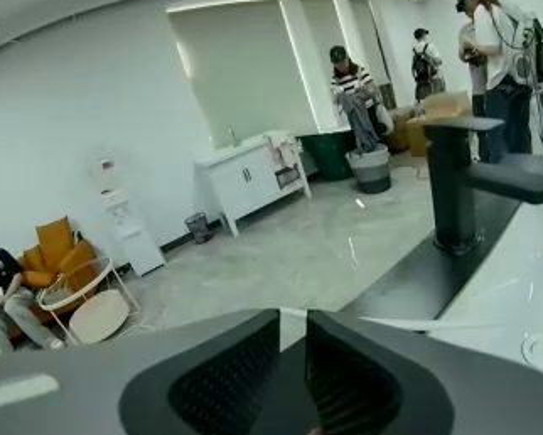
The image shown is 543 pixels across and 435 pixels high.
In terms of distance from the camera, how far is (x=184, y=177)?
8.526ft

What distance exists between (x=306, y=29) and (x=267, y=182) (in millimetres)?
2196

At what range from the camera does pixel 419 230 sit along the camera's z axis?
1552 millimetres

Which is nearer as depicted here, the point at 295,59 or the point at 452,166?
the point at 452,166

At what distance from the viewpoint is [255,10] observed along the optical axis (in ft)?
8.401

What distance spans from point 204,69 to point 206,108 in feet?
1.457

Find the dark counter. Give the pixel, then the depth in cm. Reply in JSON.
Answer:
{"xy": [400, 289], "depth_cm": 29.0}

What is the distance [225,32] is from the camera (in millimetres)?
2474

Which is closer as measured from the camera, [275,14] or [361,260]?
[361,260]

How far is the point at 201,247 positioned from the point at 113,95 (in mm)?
1738

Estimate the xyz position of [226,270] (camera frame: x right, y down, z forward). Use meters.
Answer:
(-0.348, 0.415, 1.972)

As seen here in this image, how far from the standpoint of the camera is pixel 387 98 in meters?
3.647

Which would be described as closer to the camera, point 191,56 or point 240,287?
point 240,287

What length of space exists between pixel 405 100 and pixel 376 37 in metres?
1.169

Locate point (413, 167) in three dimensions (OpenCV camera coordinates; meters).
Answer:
(1.527, -0.511, 2.426)

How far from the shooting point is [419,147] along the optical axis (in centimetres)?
258.8

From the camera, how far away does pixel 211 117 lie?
8.624 feet

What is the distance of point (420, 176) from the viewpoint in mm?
2211

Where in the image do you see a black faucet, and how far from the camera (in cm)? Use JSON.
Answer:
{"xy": [461, 187], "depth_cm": 25.3}
